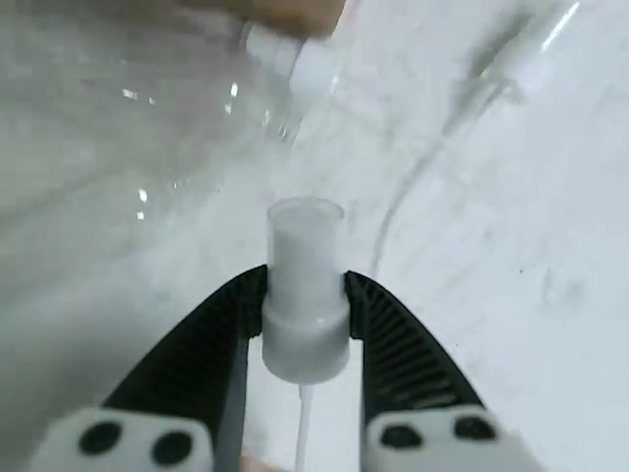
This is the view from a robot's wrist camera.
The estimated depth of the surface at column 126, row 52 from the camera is 8 in.
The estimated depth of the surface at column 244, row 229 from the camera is 8 in.
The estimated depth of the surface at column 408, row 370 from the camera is 4 in.
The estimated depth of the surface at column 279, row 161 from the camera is 8 in.
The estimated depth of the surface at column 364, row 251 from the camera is 9 in.
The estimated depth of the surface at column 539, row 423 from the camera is 9 in.
